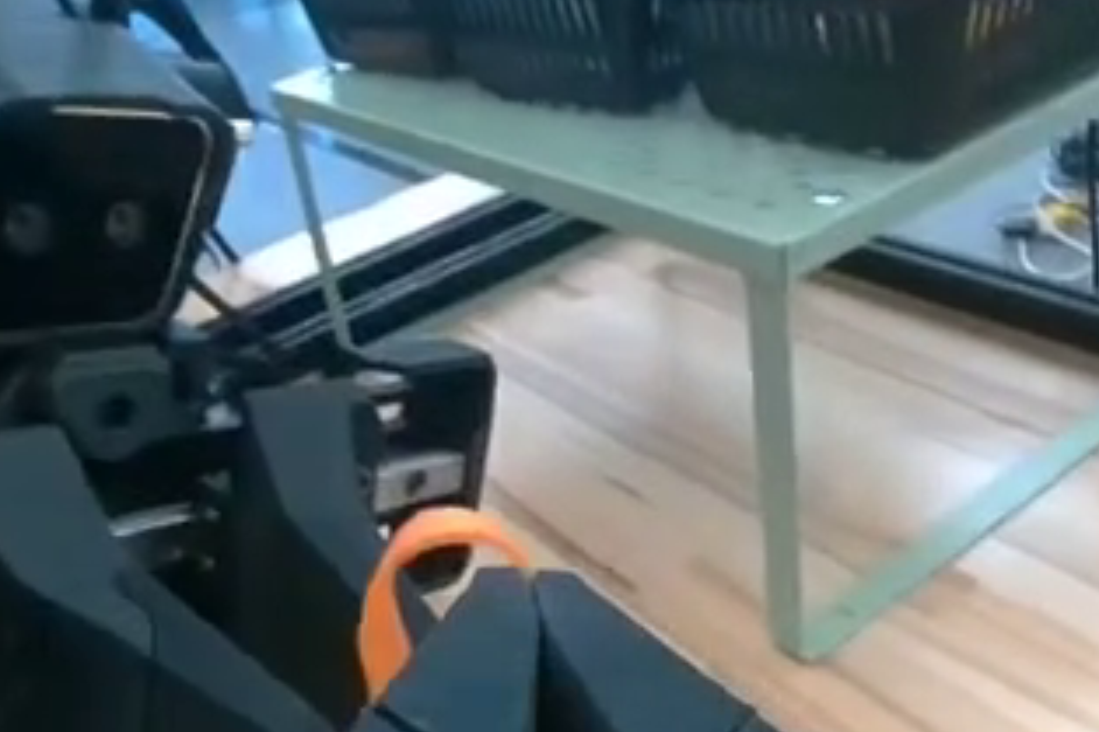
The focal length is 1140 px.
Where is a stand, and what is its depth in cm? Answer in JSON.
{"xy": [761, 204], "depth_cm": 32.8}
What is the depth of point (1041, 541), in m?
0.41
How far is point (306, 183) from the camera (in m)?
0.56
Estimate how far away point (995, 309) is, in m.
0.53
